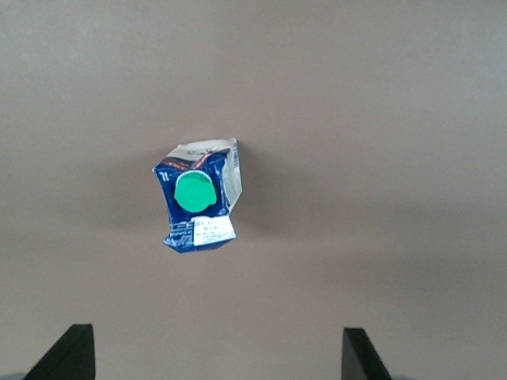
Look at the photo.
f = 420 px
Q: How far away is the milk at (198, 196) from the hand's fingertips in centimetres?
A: around 18.9 cm
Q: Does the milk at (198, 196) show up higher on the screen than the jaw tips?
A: yes
